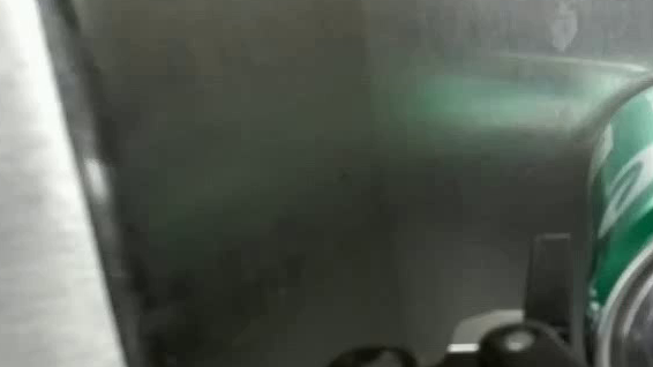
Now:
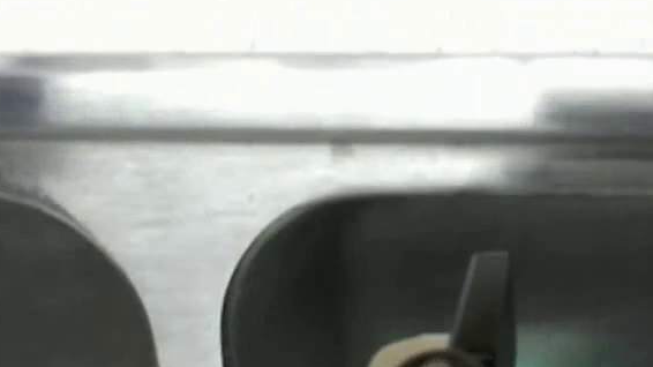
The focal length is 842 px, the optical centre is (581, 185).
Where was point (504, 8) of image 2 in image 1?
out of view
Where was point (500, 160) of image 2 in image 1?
out of view
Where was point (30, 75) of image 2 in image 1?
out of view
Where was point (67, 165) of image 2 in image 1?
out of view
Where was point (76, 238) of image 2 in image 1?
out of view
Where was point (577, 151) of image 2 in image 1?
out of view
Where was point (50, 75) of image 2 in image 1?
out of view
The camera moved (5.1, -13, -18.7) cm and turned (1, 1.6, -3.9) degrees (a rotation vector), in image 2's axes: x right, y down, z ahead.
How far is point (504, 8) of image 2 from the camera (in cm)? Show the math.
Same point in image 1: out of view, so can't triangulate
Depth ≈ 23.6 cm
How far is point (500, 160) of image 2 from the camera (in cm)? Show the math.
Same point in image 1: out of view, so can't triangulate
Depth ≈ 24.9 cm
